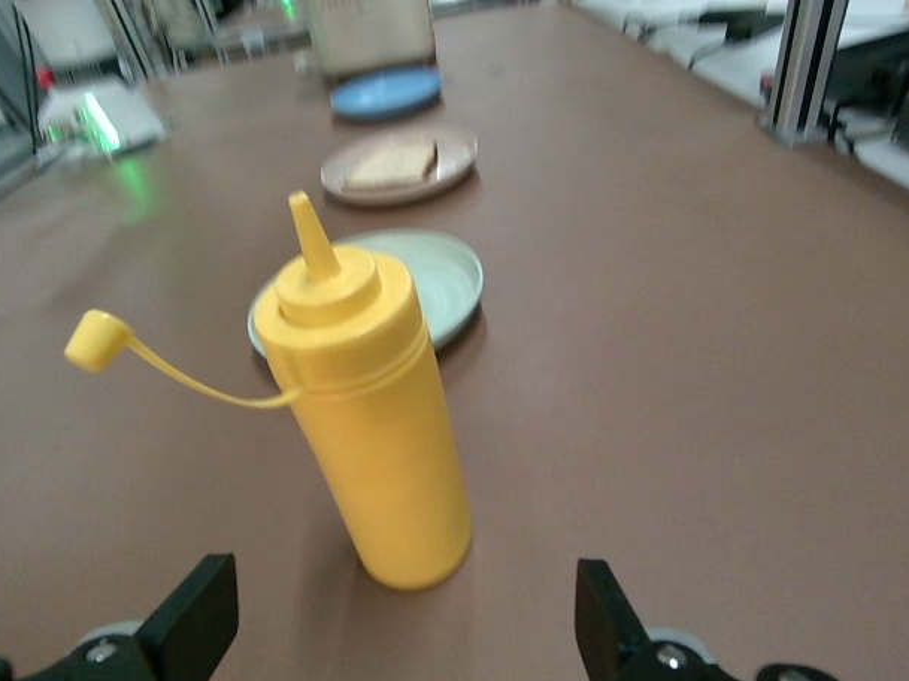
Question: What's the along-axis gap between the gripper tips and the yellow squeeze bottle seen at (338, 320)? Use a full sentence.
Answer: The along-axis distance from the fingertips to the yellow squeeze bottle seen at (338, 320) works out to 1.6 in.

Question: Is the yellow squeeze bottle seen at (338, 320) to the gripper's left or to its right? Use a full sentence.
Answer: With respect to the fingers, the yellow squeeze bottle seen at (338, 320) is located on the left.

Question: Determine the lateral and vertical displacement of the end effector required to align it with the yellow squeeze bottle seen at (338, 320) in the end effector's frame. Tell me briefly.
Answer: You'd move 1.0 in to the left and 2.7 in up.

